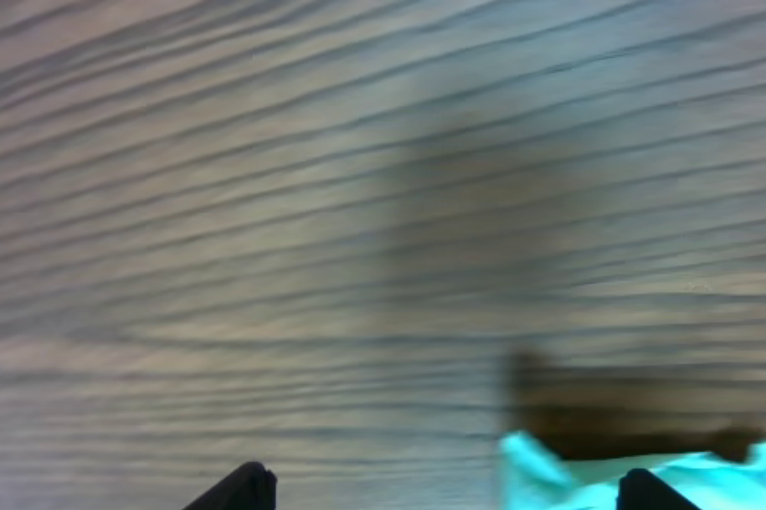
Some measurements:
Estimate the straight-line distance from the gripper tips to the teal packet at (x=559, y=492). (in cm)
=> Around 6.1 cm, I'd say.
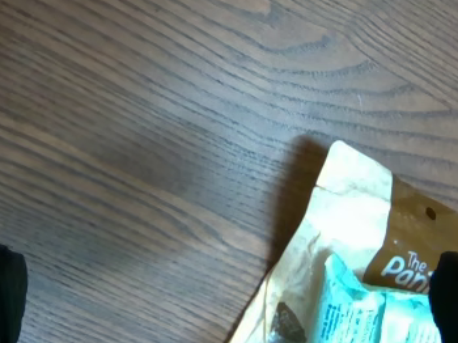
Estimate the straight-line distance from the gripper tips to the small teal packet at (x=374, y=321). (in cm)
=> Around 15.6 cm, I'd say.
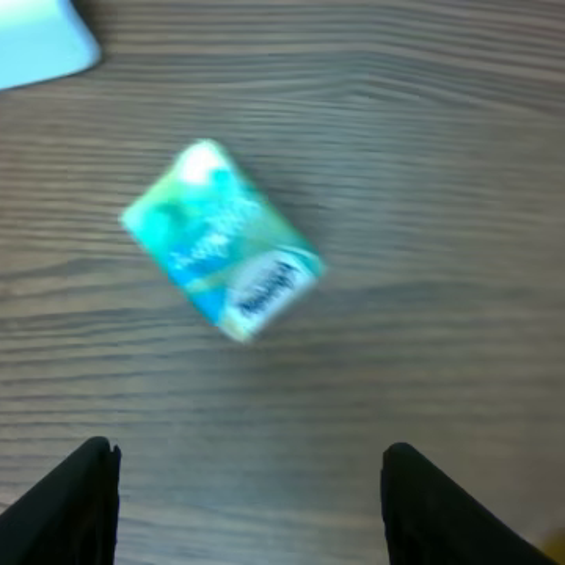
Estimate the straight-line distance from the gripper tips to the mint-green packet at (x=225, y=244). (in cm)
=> Around 11.7 cm, I'd say.
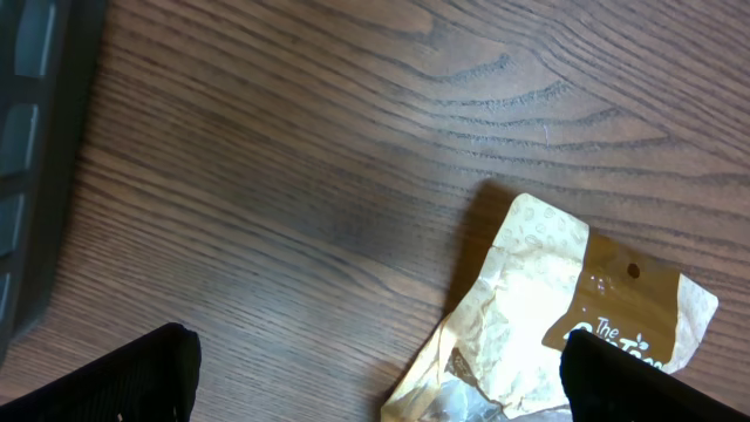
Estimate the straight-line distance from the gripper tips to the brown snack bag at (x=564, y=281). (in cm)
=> Around 11.6 cm, I'd say.
